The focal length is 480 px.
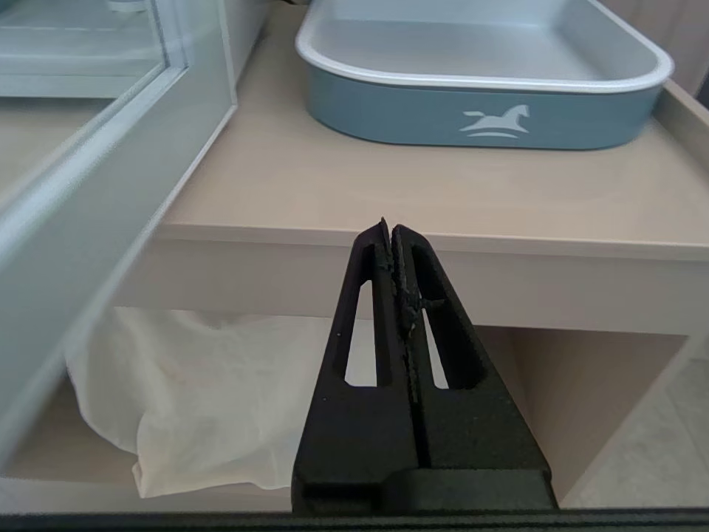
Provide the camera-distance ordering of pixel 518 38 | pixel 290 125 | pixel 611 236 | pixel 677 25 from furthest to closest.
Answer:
pixel 677 25 > pixel 518 38 > pixel 290 125 > pixel 611 236

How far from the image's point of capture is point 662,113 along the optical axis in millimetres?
452

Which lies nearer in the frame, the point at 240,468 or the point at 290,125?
the point at 290,125

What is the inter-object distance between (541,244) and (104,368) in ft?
1.81

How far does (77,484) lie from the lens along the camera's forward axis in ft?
2.23

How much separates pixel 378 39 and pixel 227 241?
39.3 centimetres

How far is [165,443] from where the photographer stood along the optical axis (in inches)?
26.18

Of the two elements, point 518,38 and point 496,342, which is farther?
point 496,342

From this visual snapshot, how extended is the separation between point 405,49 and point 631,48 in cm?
24.2

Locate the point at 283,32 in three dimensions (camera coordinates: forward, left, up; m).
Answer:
(0.623, 0.092, 0.303)

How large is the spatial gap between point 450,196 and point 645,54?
10.49 inches

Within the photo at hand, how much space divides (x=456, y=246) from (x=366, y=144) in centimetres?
13.9

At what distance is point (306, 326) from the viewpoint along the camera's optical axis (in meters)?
0.55

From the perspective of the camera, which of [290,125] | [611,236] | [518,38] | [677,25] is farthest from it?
[677,25]

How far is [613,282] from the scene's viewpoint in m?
0.36

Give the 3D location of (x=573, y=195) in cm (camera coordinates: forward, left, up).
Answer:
(36.9, -16.8, 5.4)

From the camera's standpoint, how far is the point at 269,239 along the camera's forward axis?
0.34m

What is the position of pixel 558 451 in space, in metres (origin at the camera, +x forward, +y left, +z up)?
(0.659, -0.281, -0.255)

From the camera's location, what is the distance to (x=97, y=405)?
25.66 inches

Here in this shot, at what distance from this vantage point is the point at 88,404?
25.46 inches

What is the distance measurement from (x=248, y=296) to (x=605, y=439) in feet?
1.45

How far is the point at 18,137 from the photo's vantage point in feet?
1.35

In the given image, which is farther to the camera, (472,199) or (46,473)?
(46,473)
